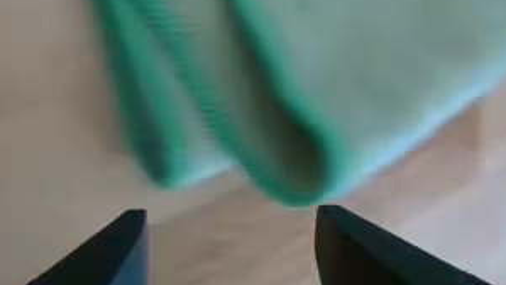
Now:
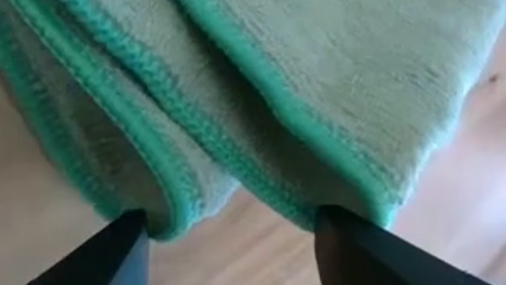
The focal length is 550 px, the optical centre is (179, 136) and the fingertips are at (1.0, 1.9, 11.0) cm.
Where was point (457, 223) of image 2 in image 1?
[493, 244]
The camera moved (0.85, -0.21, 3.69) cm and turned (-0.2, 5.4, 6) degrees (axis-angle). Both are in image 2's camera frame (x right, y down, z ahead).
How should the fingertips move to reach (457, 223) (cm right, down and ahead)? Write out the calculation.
Same point in image 1: (493, 244)
Lens distortion: small
Without the rotation = (493, 244) rotated by (0.2, -5.4, -6) degrees = (436, 208)
Parallax in x = 436 − 457 = -21 px
Pixels from centre = 436 − 179 = 257 px
Depth = (focal length × move right − pixels from centre × move ahead) ÷ parallax = (550 × 0.85 − 257 × 3.69) ÷ (-21) = (467.5 − 948.33) ÷ (-21) = -480.83 ÷ (-21) = 22.9 cm
Right of the camera = (x − centre x) × depth ÷ focal length = (457 − 179) × 22.9 ÷ 550 = 11.6 cm
Down from the camera = (y − centre y) × depth ÷ focal length = (223 − 136) × 22.9 ÷ 550 = 3.6 cm
From the fingertips = (right, down, depth) − fingertips = (11.6, 3.6, 22.9) − (1.0, 1.9, 11.0) = (10.6, 1.7, 11.9) cm
Between the fingers? no
